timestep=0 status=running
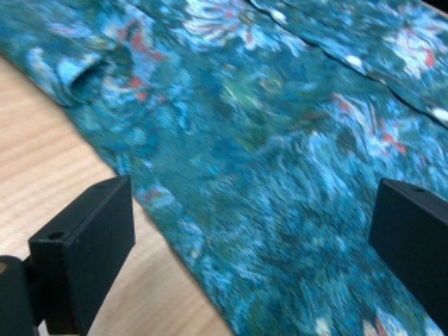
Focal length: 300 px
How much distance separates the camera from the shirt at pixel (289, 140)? 15.8 cm
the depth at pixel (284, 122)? 17.2 cm
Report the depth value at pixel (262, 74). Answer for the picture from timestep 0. 20.7 cm
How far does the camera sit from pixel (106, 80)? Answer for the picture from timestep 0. 16.6 cm
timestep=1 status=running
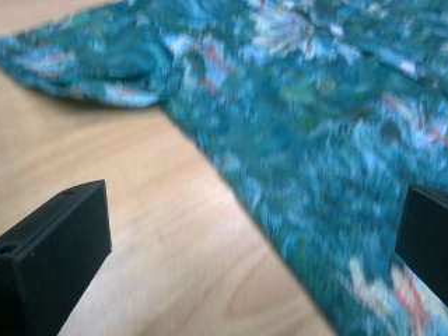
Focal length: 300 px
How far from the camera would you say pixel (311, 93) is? 22.8 cm
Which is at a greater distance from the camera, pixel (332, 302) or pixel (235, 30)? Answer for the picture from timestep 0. Pixel (235, 30)
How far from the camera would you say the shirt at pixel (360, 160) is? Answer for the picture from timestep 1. 18.1 cm
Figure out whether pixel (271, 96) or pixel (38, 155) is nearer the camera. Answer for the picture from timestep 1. Pixel (38, 155)
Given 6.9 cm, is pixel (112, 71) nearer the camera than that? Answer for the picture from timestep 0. No
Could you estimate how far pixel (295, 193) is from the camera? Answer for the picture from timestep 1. 16.3 cm
